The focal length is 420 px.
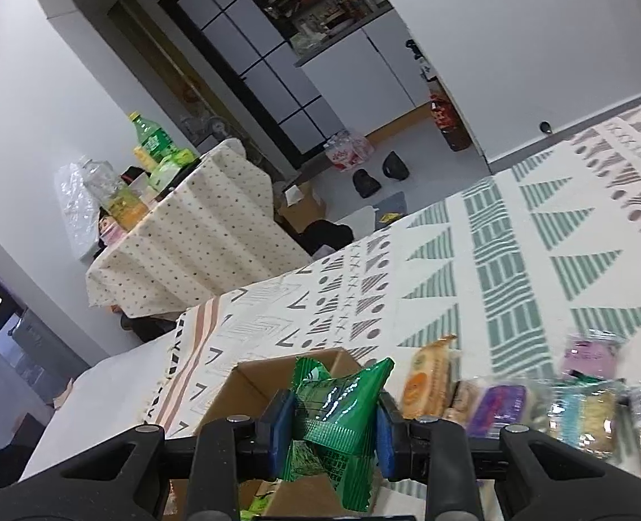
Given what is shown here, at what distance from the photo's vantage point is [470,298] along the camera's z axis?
43.4cm

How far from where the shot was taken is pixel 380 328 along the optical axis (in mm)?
489

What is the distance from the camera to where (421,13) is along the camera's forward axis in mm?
1228

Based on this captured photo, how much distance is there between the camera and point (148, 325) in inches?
59.99

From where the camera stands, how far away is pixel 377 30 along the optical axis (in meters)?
2.34

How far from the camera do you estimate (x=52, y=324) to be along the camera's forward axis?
1651 millimetres

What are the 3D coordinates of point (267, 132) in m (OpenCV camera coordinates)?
(-0.448, -1.087, 3.455)

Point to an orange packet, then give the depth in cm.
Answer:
(426, 378), 34.7 cm

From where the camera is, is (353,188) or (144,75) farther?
(144,75)

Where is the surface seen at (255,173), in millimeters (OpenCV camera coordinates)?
(-178, -240, 1128)

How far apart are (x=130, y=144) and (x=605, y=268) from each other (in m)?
1.88

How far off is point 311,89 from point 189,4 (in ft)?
4.20

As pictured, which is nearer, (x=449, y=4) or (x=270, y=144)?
(x=449, y=4)

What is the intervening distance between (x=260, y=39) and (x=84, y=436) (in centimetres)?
302.5

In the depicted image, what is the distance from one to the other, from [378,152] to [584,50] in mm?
1570

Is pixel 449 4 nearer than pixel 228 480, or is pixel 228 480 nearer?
pixel 228 480

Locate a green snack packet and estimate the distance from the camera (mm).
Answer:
(336, 417), 119 mm

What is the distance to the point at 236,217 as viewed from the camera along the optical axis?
1051 millimetres

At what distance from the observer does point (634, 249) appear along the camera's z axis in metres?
0.32
